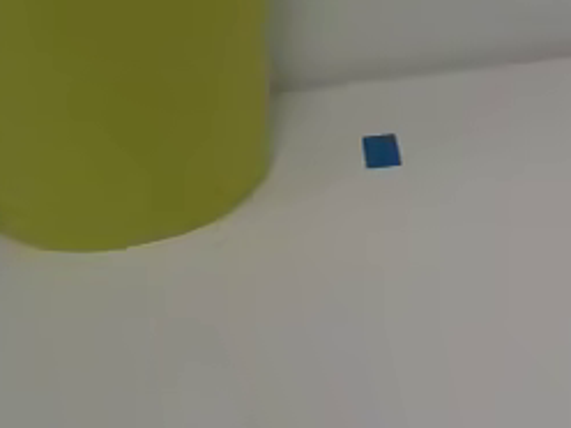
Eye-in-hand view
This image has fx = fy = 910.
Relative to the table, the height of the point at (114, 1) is twelve centimetres.
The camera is twenty-three centimetres above the table.
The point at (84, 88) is nine centimetres above the table.
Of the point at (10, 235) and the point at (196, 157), the point at (10, 235) is lower.
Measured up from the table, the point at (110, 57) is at ten centimetres.
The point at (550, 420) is zero centimetres above the table.
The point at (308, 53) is two centimetres above the table.
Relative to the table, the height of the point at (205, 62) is eight centimetres.
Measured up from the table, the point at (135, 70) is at nine centimetres.
